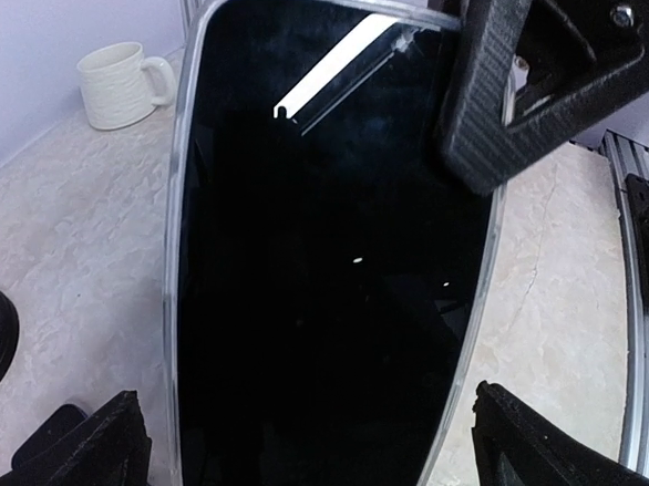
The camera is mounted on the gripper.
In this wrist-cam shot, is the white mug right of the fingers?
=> no
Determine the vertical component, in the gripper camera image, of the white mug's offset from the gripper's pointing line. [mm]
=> up by 35 millimetres
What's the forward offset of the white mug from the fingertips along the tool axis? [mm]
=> approximately 384 millimetres
